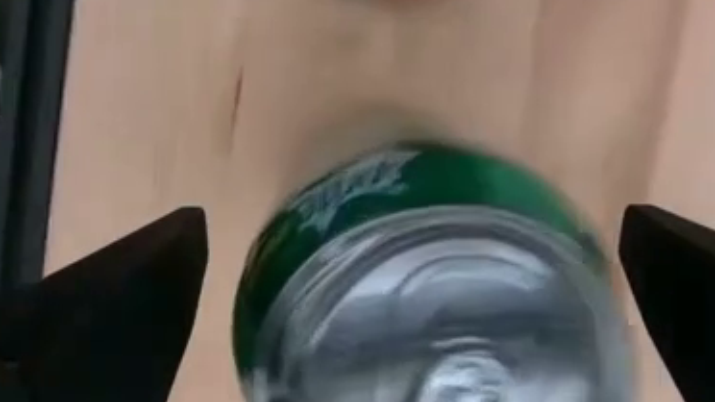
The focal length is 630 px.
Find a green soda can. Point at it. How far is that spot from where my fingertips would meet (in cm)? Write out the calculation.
Where the fingertips would meet: pixel (423, 229), depth ≈ 10.9 cm
Green soda can: pixel (423, 301), depth ≈ 8.5 cm
Ahead = object depth − fingertip depth = 8.5 − 10.9 = -2.4 cm
Right of the fingertips ≈ -0.2 cm
Down from the fingertips ≈ 0.6 cm
Total distance = √(ahead² + right² + down²) = √((-2.4)² + (-0.2)² + 0.6²) = 2.5 cm
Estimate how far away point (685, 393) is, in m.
0.090
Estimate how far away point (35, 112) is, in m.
0.202
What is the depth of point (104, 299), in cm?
7.2
